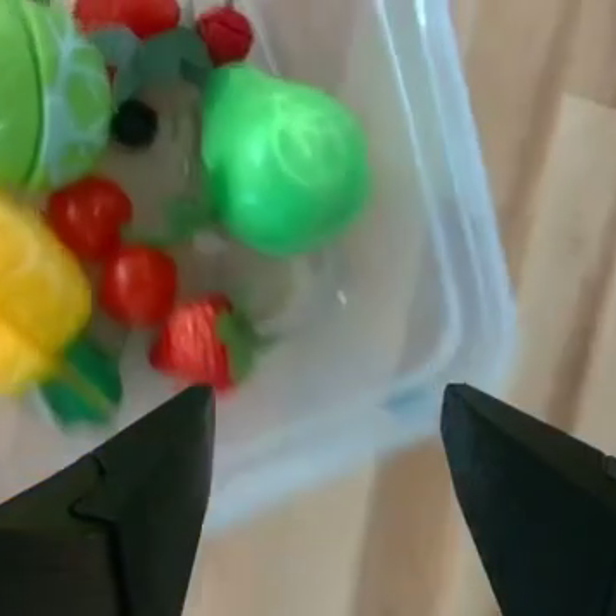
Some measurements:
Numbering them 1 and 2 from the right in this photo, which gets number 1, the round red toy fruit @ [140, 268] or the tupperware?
The tupperware.
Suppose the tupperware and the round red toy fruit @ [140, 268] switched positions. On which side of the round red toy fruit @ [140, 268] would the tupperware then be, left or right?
Left.
